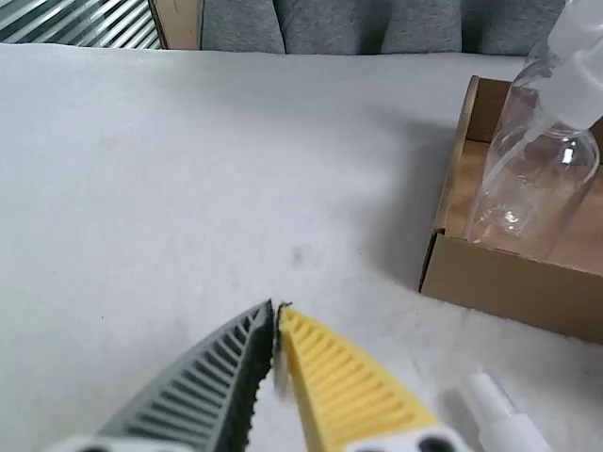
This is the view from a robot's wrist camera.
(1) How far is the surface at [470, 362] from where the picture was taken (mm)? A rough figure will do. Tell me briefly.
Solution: The camera is 201 mm from the surface at [470, 362].
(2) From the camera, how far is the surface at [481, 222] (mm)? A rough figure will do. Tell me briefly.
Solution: Roughly 216 mm from the viewpoint.
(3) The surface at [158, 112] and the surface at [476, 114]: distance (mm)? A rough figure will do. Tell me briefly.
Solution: approx 254 mm
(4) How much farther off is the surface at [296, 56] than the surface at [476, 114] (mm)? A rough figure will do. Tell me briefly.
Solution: Close to 117 mm.
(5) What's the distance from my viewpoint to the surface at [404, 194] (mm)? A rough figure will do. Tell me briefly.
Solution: It's about 283 mm away.
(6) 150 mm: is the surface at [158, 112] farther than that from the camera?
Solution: Yes.
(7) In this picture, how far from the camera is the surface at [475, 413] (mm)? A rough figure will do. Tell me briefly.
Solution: Close to 185 mm.
